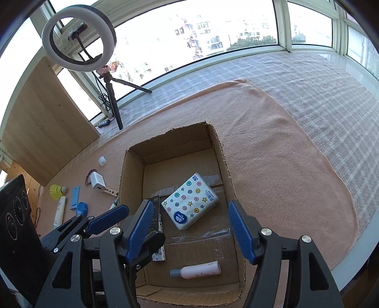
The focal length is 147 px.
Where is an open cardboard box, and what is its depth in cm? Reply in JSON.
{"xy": [133, 175], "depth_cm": 26.3}
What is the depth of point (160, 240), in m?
0.12
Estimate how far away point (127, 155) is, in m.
0.26
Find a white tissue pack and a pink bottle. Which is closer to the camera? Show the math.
White tissue pack: pixel (189, 201), depth ≈ 20.9 cm
Pink bottle: pixel (196, 270), depth ≈ 16.1 cm
Comparison: 16.1 < 20.9
Answer: pink bottle
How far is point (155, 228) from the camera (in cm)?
21.8
